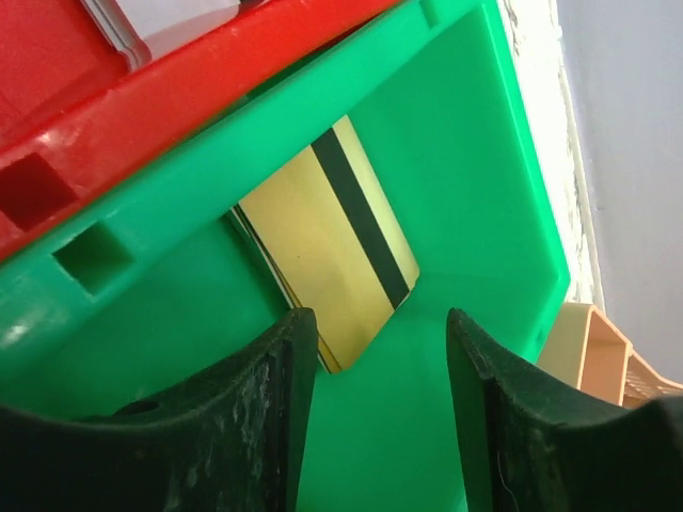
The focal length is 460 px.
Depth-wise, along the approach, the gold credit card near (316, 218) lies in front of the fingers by 3.5 cm.
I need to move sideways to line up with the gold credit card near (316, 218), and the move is 2.3 cm left.
